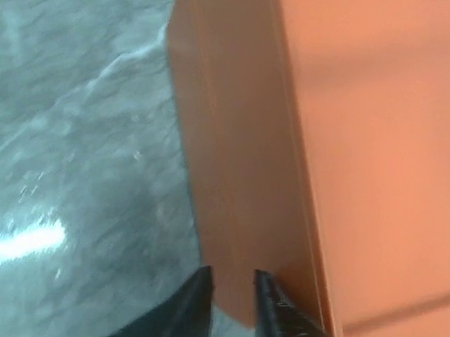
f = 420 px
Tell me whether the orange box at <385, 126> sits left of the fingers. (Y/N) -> N
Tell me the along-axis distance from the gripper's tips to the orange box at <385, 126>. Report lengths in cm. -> About 2.1 cm
